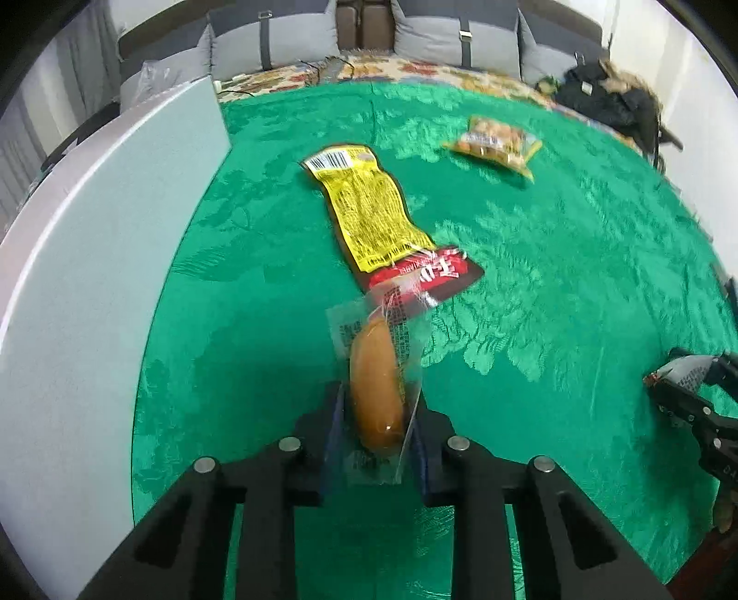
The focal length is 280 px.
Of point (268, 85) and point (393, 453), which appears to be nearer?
point (393, 453)

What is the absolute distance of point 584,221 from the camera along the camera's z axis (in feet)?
0.650

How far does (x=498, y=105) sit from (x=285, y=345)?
0.482 metres

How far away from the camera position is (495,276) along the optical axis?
0.164 m

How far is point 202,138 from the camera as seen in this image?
0.194 metres

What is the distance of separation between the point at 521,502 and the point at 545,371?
9.3 cm

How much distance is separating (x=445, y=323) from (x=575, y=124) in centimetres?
56.8

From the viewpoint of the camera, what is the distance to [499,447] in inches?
4.60

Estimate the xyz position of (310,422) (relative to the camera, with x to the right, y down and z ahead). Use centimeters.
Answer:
(-2.1, 3.5, 9.0)

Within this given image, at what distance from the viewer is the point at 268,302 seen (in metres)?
0.156

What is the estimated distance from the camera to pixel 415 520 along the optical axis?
102 millimetres

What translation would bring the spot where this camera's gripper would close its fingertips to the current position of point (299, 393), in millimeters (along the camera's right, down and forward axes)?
(-35, 2, 1)

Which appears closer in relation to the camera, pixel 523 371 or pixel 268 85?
pixel 523 371

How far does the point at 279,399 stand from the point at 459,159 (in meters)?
0.250

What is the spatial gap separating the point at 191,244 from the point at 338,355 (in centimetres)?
14.8

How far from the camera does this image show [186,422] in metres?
0.121

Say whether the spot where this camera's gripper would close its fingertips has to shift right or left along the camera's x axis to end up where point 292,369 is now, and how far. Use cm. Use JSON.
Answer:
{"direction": "left", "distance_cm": 4.0}

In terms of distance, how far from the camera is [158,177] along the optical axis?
146 mm

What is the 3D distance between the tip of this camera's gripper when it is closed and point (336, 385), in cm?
2.5

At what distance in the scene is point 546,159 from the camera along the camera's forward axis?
0.820ft

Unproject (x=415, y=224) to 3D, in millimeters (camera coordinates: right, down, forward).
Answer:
(29, -63, 184)

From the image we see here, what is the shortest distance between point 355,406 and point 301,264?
9.7cm

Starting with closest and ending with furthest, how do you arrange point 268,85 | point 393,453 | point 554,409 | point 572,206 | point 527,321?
point 393,453
point 554,409
point 527,321
point 572,206
point 268,85

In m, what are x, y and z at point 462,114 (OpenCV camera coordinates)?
(0.121, -0.274, 0.298)

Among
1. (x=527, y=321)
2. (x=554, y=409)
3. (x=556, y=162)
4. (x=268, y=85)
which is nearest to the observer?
(x=554, y=409)

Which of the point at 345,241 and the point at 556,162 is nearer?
the point at 345,241

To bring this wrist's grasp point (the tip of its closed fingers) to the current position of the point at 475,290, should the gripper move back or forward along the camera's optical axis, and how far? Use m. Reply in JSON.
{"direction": "forward", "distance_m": 0.028}
